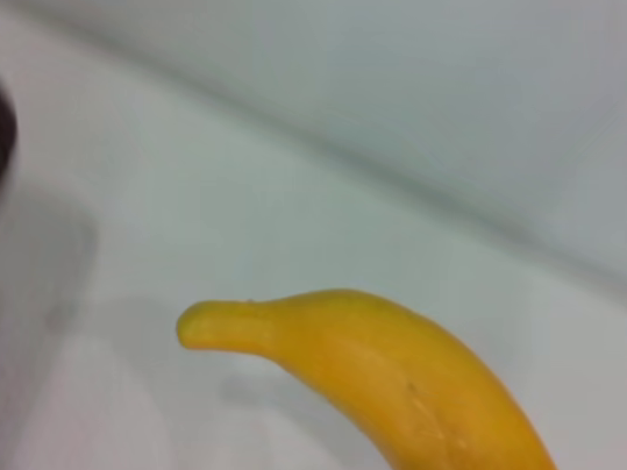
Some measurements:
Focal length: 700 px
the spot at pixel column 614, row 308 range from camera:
388 mm
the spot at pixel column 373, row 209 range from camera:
390 mm
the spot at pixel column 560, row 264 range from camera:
395 mm
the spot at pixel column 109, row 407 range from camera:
296 mm
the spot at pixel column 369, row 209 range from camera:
390 mm
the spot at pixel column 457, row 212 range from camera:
400 mm
